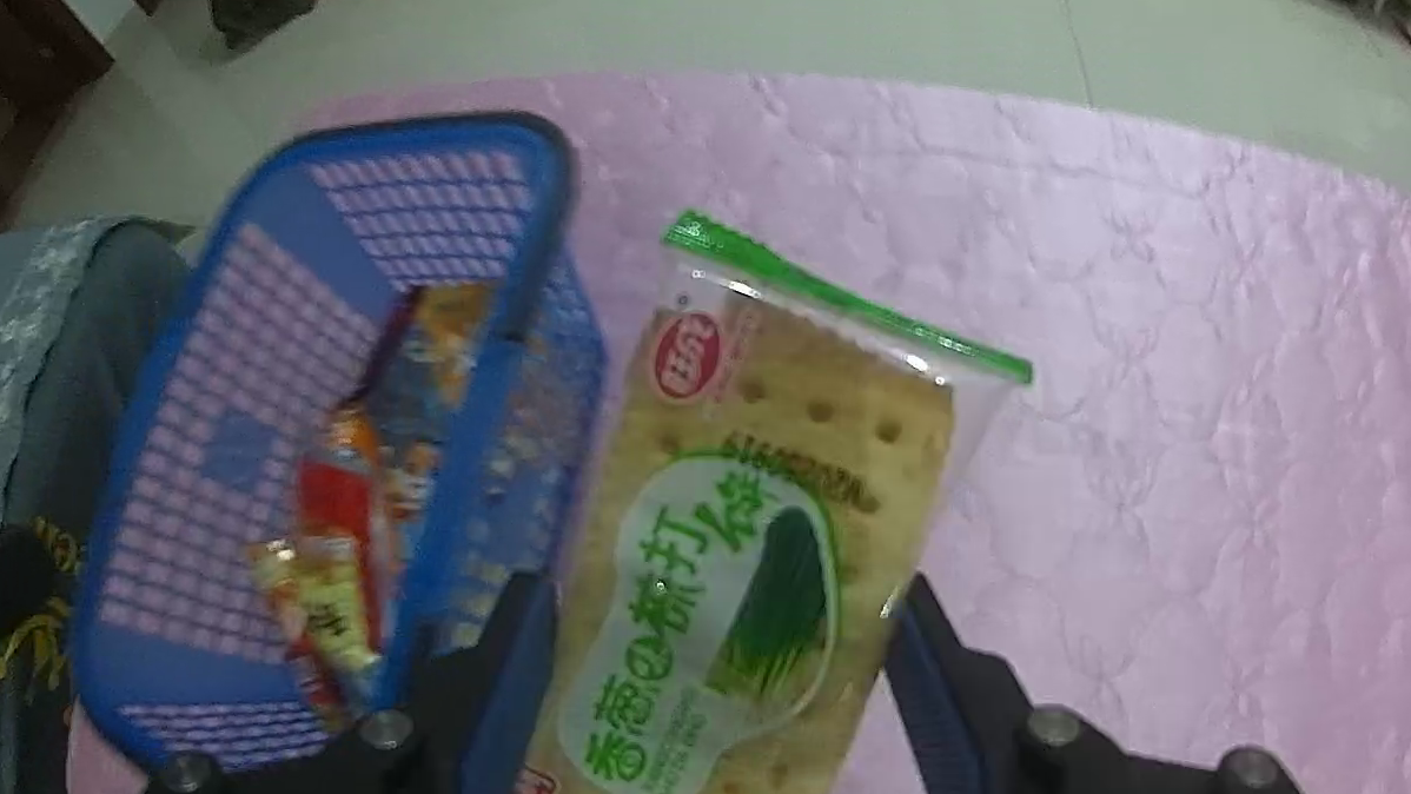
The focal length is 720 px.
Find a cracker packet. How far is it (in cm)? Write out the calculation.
Location: (795, 427)
Edges: (578, 544), (875, 677)
Apparent span = sqrt((875 - 578)^2 + (677 - 544)^2) = 325 px
Real span ≈ 5.2 cm
Depth = focal length * real span / apparent span = 720 * 5.2 / 325 = 11.5 cm
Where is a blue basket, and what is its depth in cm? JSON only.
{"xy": [350, 219], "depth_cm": 32.7}
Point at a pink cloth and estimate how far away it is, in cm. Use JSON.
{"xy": [1318, 485], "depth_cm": 26.7}
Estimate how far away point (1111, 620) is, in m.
0.268
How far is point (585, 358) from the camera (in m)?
0.335
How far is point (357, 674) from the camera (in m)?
0.259
